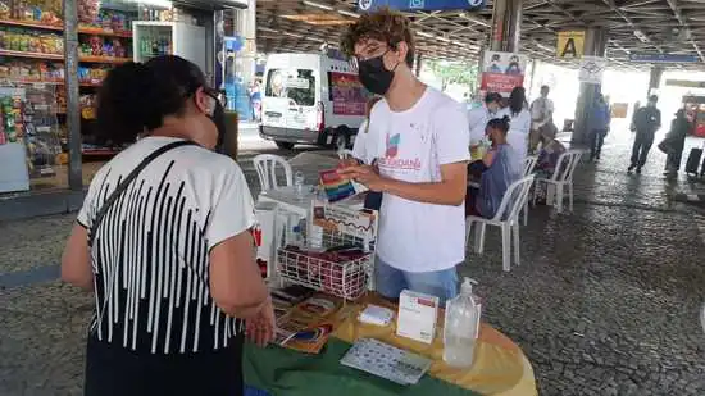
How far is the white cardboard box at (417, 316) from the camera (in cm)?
159.7
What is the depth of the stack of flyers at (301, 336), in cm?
157.5
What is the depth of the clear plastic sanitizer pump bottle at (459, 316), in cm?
152.2
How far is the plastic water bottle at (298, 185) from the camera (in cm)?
320.3
